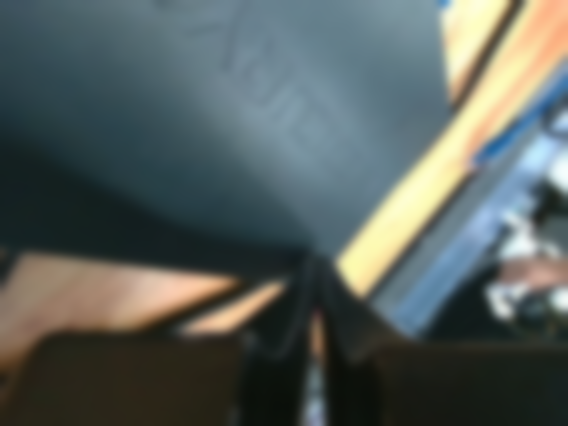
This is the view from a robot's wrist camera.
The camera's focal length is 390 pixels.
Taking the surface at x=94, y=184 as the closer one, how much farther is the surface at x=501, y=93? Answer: 210 mm
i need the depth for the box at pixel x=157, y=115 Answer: 68 mm
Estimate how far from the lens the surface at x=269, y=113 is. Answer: 86 mm
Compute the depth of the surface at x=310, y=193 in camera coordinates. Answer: 118 mm
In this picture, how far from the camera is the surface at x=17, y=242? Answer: 65 mm
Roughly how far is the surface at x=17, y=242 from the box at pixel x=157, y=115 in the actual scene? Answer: 30 mm
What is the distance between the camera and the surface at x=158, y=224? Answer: 84 mm
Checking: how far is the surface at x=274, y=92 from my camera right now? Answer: 83 mm
